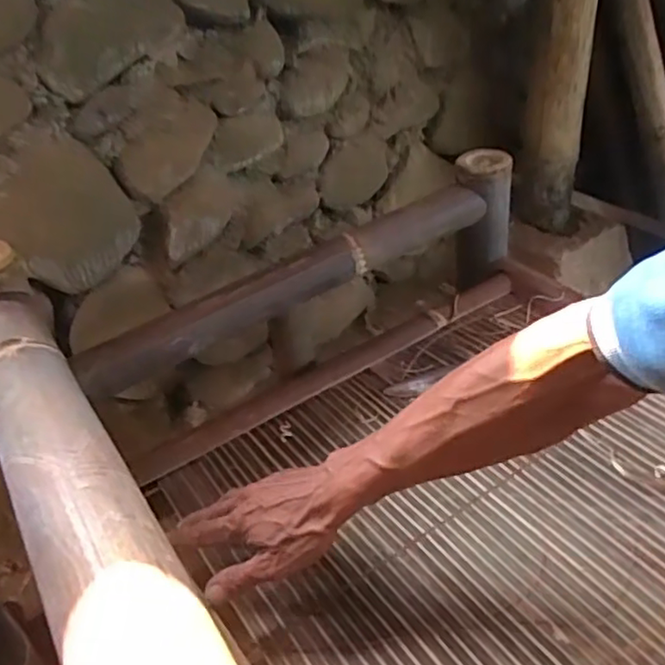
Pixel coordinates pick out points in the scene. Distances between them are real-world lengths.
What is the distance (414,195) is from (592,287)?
403 mm

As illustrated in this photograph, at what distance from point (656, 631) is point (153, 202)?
0.883 metres

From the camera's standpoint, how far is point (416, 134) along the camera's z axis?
130.6 centimetres

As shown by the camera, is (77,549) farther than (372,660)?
No

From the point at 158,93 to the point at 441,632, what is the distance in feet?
2.730

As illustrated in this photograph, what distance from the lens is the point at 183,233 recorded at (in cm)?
104.9

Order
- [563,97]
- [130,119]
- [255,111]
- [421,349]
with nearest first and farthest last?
[421,349]
[130,119]
[255,111]
[563,97]

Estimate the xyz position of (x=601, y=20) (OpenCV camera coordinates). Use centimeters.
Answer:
(47.7, -55.4, 111.9)

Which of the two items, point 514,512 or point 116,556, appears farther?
point 514,512

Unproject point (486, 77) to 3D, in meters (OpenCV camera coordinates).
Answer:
(0.324, -0.536, 1.328)

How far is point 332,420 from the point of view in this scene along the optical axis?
2.408 feet

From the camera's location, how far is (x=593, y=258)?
1.270 metres

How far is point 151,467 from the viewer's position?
698mm

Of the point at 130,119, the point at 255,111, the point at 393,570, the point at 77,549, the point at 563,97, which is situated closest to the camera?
the point at 77,549

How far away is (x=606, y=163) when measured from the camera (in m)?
1.325

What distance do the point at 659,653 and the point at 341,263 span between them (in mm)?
501

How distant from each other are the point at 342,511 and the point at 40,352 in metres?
0.264

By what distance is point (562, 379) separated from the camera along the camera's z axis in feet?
1.337

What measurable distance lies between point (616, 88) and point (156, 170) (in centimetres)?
86.5

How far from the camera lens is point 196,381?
122.2 cm

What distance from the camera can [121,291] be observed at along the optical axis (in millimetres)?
1062

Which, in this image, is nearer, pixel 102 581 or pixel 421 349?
pixel 102 581

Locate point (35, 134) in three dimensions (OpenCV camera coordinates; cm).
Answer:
(-41.9, -27.9, 89.1)
